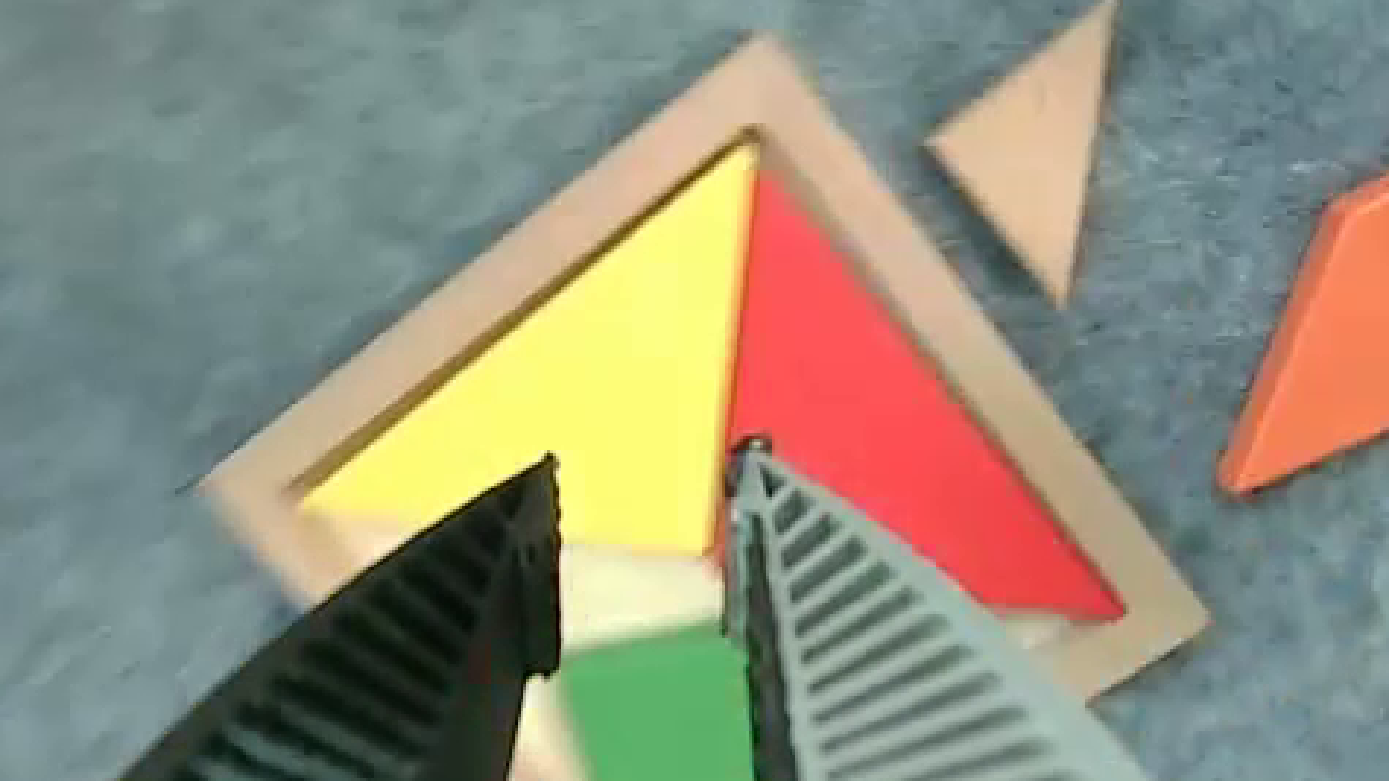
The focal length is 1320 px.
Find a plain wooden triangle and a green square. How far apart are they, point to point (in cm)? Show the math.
Plain wooden triangle: pixel (1019, 147), depth ≈ 19.9 cm
Green square: pixel (653, 703), depth ≈ 22.4 cm
Difference in the image plane ≈ 10.6 cm
Depth difference = 22.4 - 19.9 = 2.5 cm
Total distance = √(difference in the image plane² + depth difference²) = √(10.6² + 2.5²) = 10.9 cm
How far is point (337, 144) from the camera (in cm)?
21.5
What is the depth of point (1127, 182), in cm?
20.7
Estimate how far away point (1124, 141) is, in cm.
20.5
